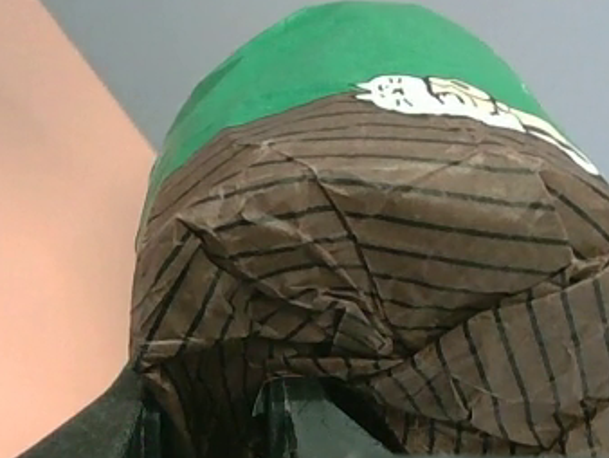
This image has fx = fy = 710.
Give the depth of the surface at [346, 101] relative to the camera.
12.3 centimetres from the camera.
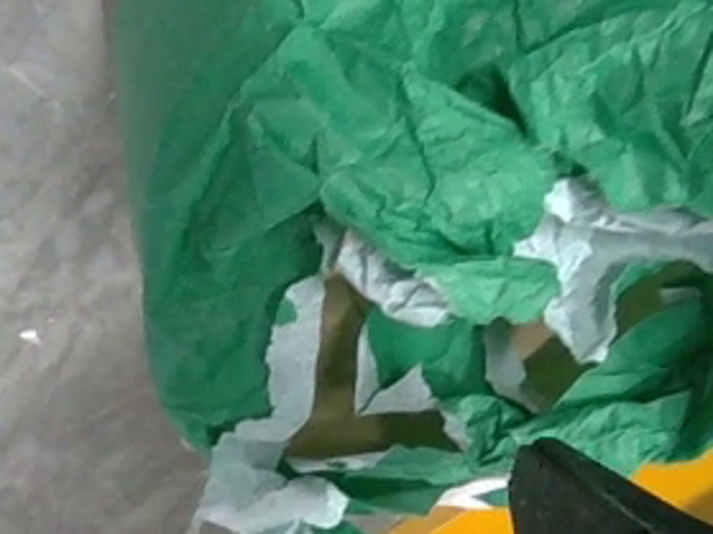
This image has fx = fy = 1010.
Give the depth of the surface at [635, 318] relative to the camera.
15.6 centimetres from the camera.
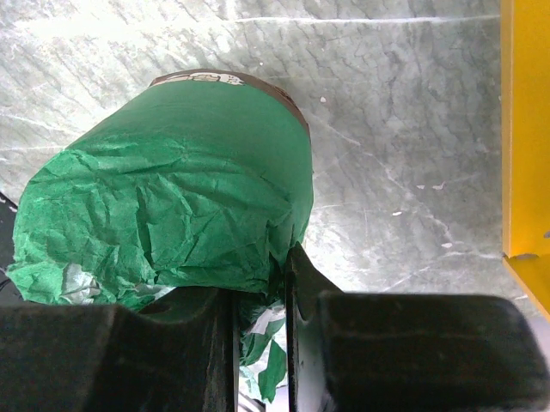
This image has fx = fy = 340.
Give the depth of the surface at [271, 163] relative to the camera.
11.8 centimetres from the camera.
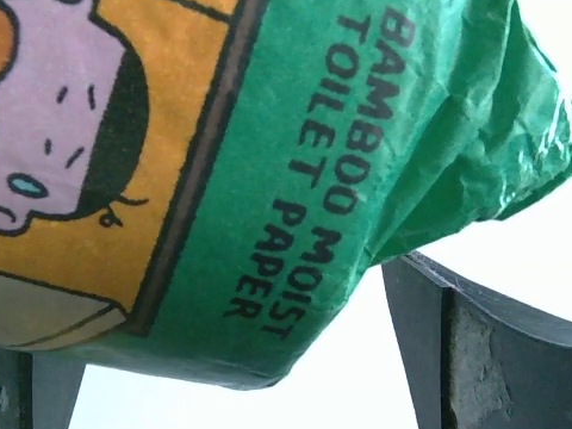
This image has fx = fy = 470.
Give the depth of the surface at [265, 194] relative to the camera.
6.5 centimetres from the camera.
